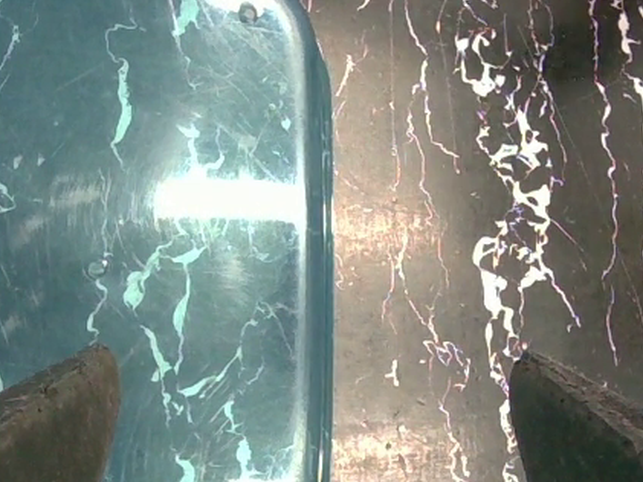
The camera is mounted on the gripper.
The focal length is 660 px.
[INFO] point column 306, row 106 vs point column 538, row 6 nearer: Point column 306, row 106.
[INFO] point column 437, row 9–point column 524, row 293 distance: 19.2 cm.
[INFO] camera range to point column 524, row 293: 42.8 cm.
[INFO] distance from camera to point column 312, row 334: 38.5 cm.
